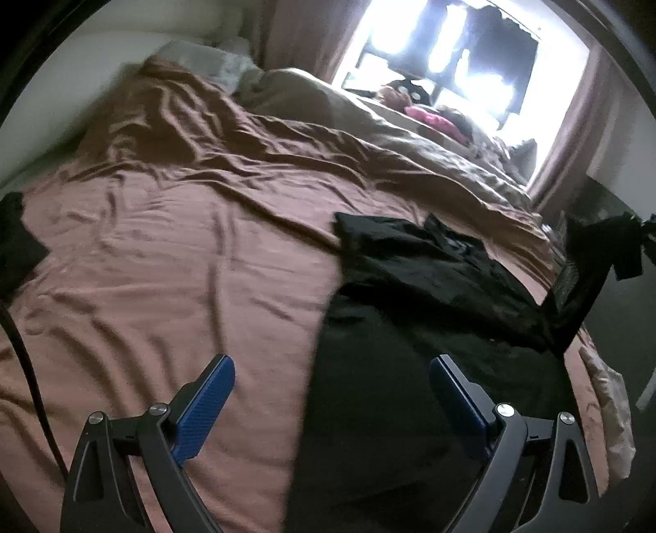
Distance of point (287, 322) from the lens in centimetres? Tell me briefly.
24 cm or so.

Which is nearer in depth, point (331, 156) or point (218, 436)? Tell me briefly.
Point (218, 436) is closer to the camera.

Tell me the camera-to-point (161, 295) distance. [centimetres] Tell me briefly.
About 20 cm.

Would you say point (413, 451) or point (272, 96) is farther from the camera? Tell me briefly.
Point (272, 96) lies farther out.

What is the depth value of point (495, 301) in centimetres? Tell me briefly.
37 cm from the camera.

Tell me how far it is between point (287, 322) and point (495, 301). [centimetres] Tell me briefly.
I get 35 cm.

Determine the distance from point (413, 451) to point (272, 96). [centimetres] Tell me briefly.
I'd say 98 cm.

